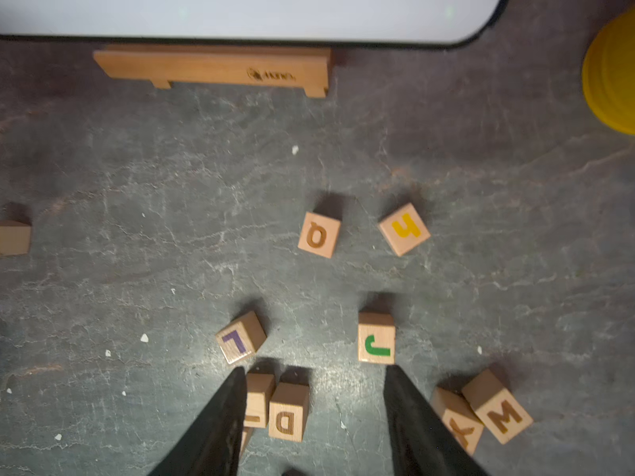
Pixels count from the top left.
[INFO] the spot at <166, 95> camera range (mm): 266
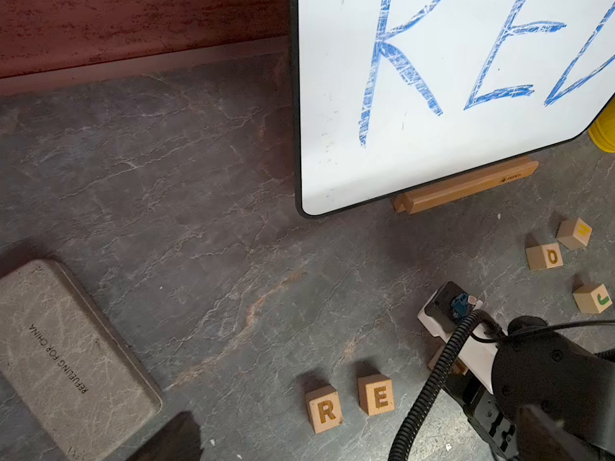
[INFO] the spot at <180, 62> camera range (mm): 403
